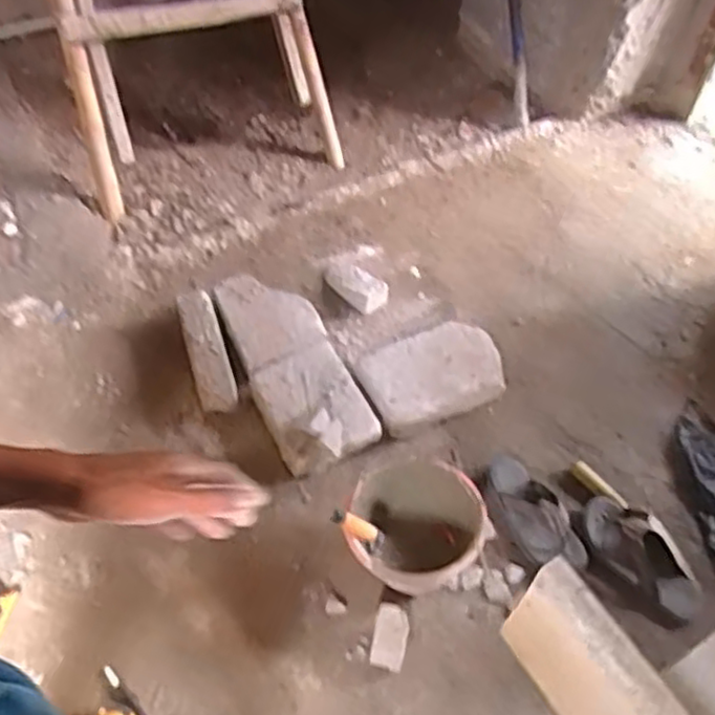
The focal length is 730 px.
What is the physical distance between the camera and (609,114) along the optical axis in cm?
252.8

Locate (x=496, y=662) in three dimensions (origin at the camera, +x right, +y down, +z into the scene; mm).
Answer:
(253, 554, 1326)

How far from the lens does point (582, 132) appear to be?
2.491 meters

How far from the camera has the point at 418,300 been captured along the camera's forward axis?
189.8 cm

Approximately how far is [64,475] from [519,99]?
240.5 cm

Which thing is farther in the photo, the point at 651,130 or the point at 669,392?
the point at 651,130

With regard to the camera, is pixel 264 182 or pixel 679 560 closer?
pixel 679 560

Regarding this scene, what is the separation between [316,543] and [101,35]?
1.516 m

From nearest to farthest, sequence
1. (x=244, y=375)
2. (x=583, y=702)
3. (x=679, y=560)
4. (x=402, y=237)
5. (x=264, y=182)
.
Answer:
(x=583, y=702), (x=679, y=560), (x=244, y=375), (x=402, y=237), (x=264, y=182)

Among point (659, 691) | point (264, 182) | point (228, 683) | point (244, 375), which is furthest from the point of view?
point (264, 182)

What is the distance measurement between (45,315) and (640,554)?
4.854 feet

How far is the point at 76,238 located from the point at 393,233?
0.897 meters

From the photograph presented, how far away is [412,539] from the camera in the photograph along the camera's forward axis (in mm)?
1431

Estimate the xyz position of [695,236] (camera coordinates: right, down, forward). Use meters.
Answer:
(1.024, -0.367, 2.207)

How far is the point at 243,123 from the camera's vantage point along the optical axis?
2.615m

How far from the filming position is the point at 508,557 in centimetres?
148.6

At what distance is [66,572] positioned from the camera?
142.3 centimetres

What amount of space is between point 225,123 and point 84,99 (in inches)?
25.24

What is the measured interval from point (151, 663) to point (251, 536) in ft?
0.937

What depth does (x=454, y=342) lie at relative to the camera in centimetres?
171.6

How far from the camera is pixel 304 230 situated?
209.1 cm

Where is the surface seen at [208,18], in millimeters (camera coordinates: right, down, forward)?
(-428, -971, 2086)

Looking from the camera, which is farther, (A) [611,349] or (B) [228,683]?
(A) [611,349]
